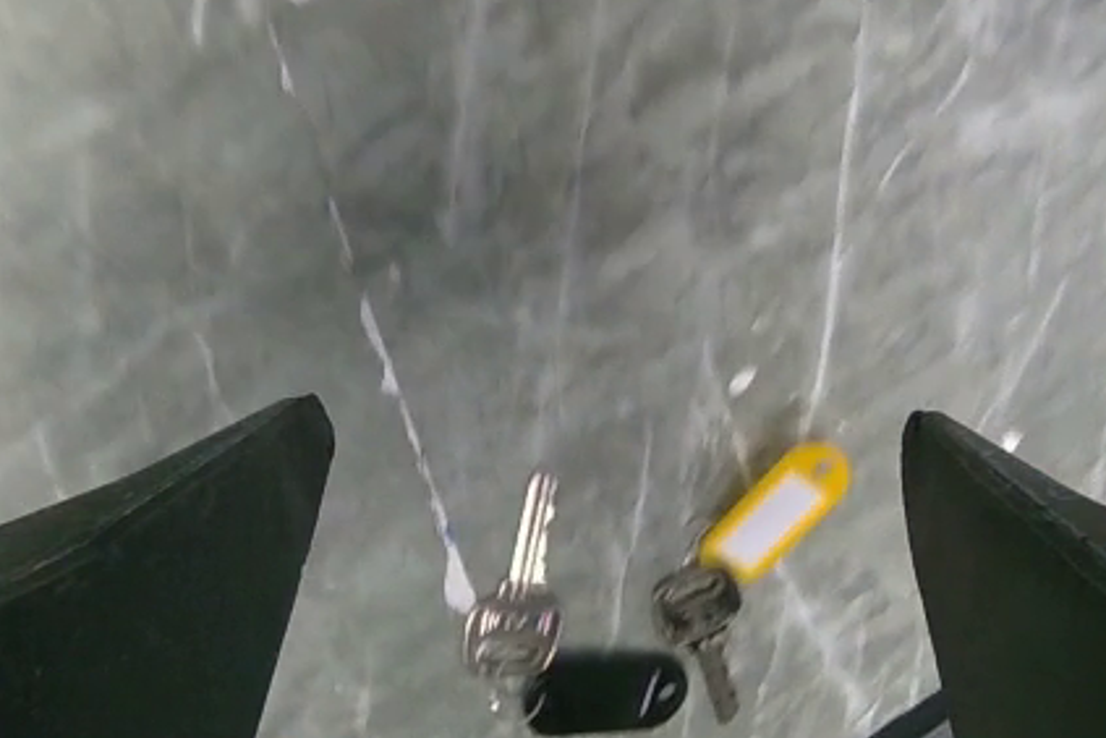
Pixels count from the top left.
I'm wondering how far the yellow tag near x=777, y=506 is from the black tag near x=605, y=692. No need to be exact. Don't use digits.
Seven centimetres
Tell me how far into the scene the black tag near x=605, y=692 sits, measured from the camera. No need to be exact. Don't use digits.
Twenty-seven centimetres
